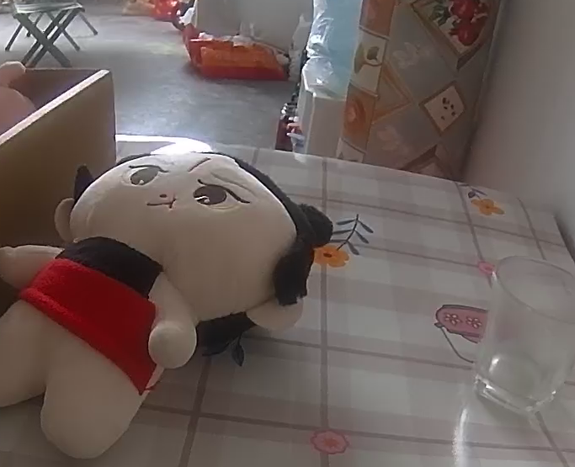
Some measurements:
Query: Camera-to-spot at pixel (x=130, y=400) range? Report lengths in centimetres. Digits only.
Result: 29.0
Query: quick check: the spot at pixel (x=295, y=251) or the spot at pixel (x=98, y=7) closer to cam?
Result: spot at pixel (x=295, y=251)
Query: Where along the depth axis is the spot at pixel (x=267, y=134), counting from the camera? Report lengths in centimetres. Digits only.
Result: 192.0
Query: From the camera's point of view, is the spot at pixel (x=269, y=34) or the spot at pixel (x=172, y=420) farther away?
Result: spot at pixel (x=269, y=34)
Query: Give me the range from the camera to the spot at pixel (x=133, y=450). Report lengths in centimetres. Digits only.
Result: 29.5
